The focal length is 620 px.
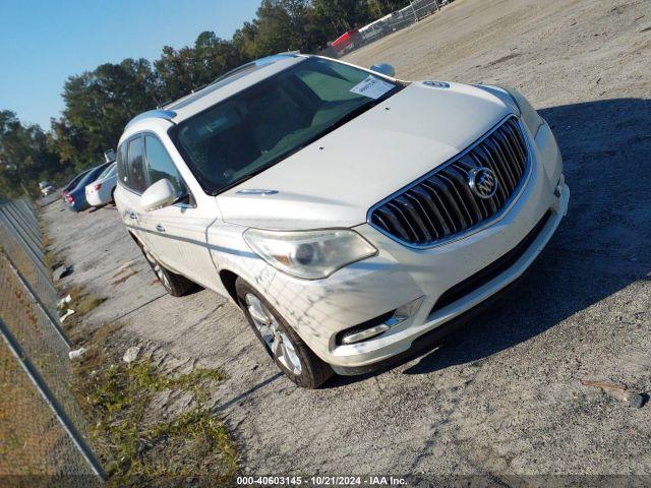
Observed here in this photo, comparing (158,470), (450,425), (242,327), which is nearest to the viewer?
(450,425)

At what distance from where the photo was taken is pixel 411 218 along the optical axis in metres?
3.41

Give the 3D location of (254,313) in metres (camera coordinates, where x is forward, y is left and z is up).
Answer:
(4.22, 0.48, -0.47)

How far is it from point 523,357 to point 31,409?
4.25m

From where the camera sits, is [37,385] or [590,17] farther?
[590,17]

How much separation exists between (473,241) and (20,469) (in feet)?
11.8

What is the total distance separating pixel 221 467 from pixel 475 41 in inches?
574

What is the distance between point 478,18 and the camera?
2152cm

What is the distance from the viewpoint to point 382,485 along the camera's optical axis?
3.10 m

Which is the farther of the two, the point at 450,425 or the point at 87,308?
the point at 87,308

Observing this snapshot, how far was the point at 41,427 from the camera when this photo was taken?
18.4ft

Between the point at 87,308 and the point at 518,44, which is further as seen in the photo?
the point at 518,44

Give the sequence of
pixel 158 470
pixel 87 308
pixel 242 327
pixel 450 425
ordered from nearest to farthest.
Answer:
pixel 450 425, pixel 158 470, pixel 242 327, pixel 87 308

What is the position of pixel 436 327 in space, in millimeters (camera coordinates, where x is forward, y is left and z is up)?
(3463, -620, -467)

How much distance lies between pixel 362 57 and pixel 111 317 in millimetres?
26552

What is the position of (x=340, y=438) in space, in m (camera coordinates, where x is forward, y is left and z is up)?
(3.59, -0.09, -1.12)

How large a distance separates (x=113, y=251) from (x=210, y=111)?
9383 millimetres

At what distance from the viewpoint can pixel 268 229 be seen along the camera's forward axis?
3.63m

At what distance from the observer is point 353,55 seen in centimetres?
4025

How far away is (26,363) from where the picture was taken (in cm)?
446

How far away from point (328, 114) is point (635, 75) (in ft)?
13.9

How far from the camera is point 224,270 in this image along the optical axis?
13.9 ft

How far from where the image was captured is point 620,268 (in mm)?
3881
